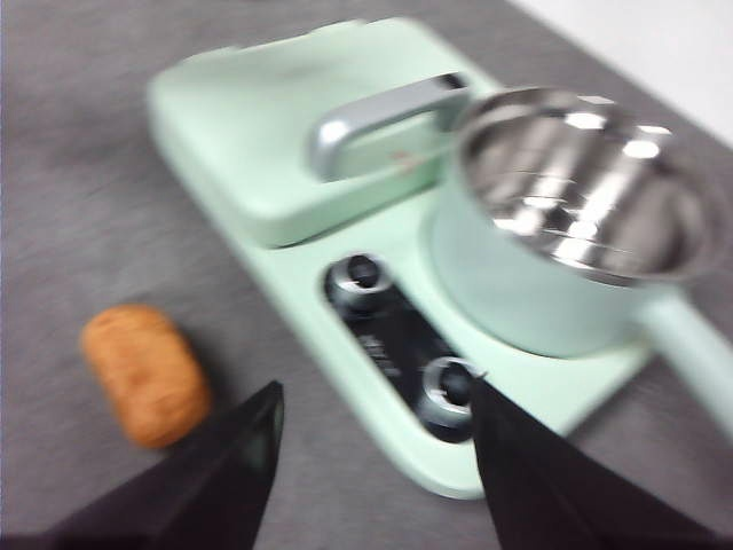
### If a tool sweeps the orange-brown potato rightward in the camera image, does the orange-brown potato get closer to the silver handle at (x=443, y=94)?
Yes.

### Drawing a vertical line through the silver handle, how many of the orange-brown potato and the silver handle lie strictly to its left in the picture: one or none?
One.

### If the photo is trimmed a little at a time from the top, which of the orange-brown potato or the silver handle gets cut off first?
The silver handle.

